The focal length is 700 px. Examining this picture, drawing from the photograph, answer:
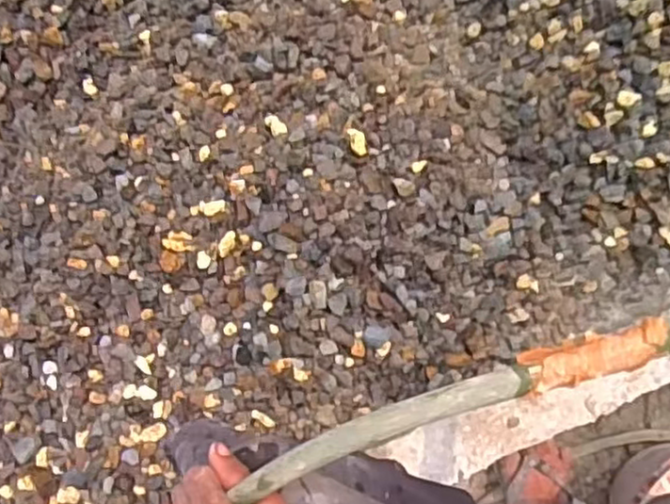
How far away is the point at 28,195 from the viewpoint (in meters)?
1.034

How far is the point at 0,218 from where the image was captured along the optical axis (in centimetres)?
103.3

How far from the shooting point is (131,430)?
97.4 centimetres

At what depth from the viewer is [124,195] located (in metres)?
1.024

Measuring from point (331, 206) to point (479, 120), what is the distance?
0.770 ft

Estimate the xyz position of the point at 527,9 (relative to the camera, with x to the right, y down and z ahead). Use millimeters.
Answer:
(251, -321, 1019)

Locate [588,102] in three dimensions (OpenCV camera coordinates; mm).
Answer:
(328, -193, 1001)

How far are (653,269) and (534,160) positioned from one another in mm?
212

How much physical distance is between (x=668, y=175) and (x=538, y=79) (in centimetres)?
20.8

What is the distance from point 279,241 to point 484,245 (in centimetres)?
27.3

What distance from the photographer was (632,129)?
969 millimetres

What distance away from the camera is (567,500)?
1059 mm

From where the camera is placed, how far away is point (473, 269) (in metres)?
0.961

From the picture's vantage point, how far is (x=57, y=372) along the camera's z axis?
3.286 feet

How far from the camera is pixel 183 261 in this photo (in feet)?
3.337

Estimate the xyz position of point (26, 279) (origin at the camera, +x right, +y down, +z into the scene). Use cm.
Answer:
(-48.2, 4.3, 103.3)

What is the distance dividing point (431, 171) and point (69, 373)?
0.601 m

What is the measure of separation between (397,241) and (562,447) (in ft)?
1.374
